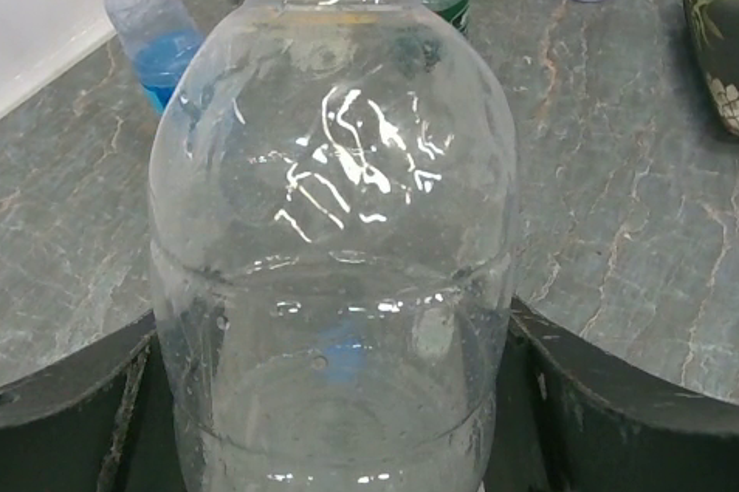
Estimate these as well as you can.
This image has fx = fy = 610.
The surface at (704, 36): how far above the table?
1.9 centimeters
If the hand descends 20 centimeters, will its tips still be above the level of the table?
Yes
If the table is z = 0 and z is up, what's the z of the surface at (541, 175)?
0.0 centimeters
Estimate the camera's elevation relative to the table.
43.7 centimeters
